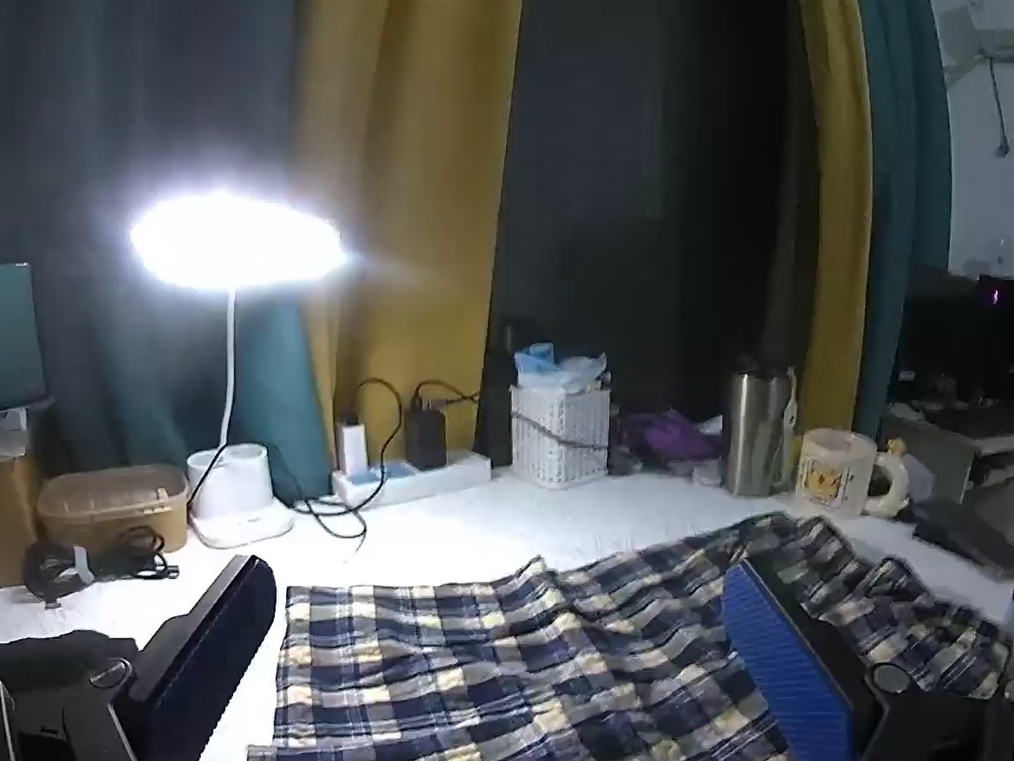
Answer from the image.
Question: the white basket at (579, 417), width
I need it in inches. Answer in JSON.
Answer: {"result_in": 4.8}

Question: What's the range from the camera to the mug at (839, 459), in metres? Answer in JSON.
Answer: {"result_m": 0.492}

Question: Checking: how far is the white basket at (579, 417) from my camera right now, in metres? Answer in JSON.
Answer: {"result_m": 0.623}

